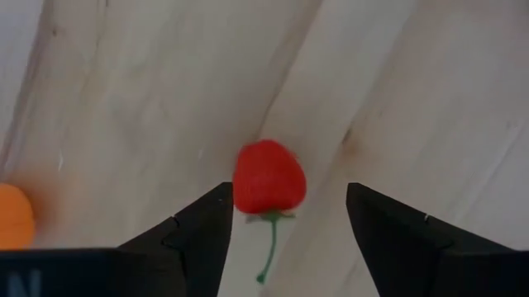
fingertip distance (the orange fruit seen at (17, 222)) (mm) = 160
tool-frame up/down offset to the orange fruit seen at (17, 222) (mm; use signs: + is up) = -35
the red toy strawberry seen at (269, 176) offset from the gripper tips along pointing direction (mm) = 28
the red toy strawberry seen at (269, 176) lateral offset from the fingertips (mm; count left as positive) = 9
